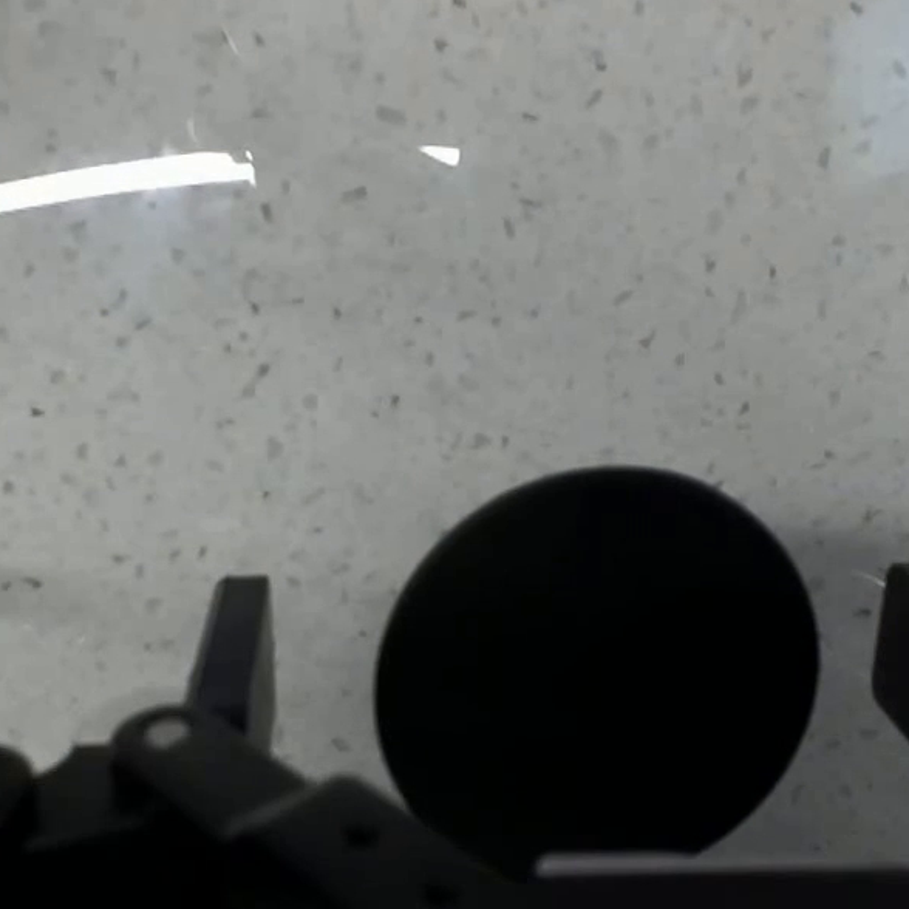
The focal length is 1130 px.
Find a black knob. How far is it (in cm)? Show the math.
Location: (602, 663)
Edges: (375, 696), (818, 635)
Apparent span = √((818 - 375)² + (696 - 635)²) = 447 px
Actual span ≈ 5.7 cm
Depth = focal length × actual span / apparent span = 1130 × 5.7 / 447 = 14.4 cm
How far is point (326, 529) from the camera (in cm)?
20.4
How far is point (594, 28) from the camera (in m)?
0.185
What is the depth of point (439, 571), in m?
0.140
